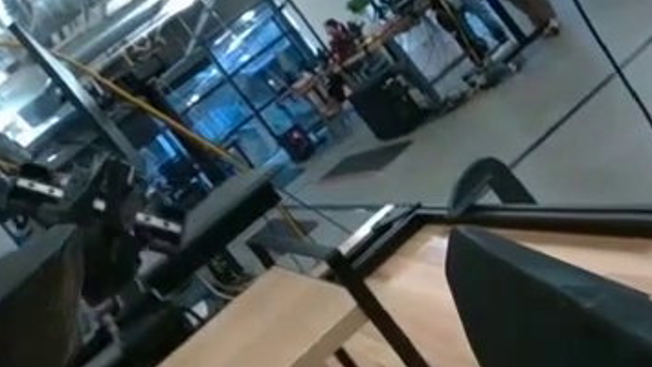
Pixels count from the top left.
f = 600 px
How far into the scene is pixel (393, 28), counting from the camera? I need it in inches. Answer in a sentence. Pixel (393, 28) has a depth from the camera of 160.7 in.
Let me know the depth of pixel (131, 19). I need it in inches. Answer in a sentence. The depth of pixel (131, 19) is 155.1 in.
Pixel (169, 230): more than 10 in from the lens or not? Yes.
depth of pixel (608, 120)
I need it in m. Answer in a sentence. Pixel (608, 120) lies at roughly 2.767 m from the camera.
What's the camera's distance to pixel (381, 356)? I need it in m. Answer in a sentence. Pixel (381, 356) lies at roughly 0.607 m from the camera.
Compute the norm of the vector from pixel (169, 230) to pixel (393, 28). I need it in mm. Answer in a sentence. Between pixel (169, 230) and pixel (393, 28), the distance is 3686 mm.
